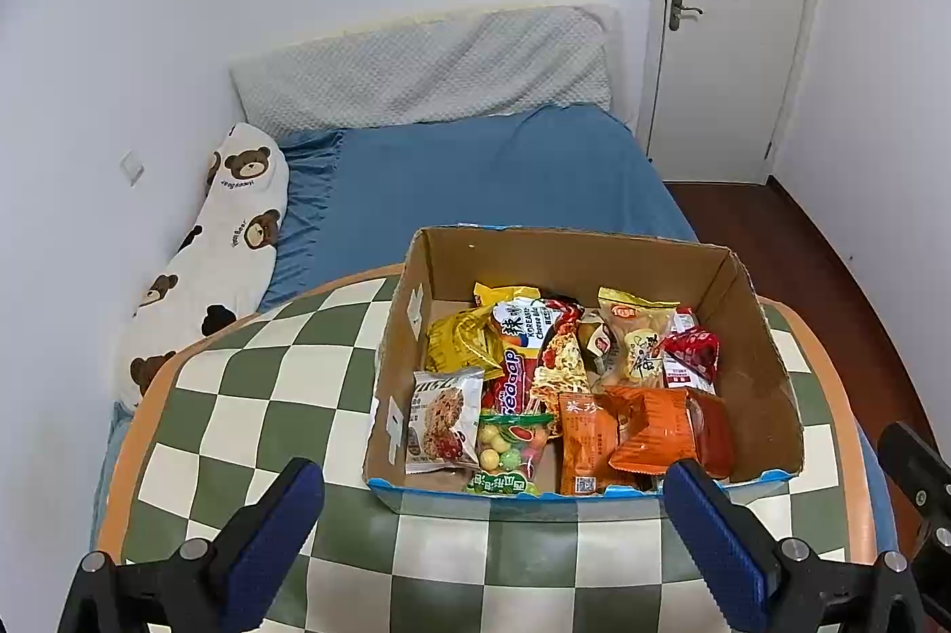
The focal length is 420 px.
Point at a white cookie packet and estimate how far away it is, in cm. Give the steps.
Position in the image: (443, 422)
Edge pixels: (441, 469), (447, 374)
Size in the image = √((447 − 441)² + (469 − 374)²) = 95 px
Actual size ≈ 8.1 cm
Depth = focal length × actual size ÷ size in the image = 420 × 8.1 ÷ 95 = 35.8 cm
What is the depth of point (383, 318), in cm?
44.4
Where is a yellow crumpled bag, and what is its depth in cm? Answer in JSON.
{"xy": [459, 340], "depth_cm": 37.7}
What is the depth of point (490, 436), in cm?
34.3
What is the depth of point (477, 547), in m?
0.320
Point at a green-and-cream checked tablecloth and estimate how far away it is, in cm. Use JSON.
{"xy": [490, 612], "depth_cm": 29.3}
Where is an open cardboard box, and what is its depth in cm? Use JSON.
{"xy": [755, 368], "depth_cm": 34.4}
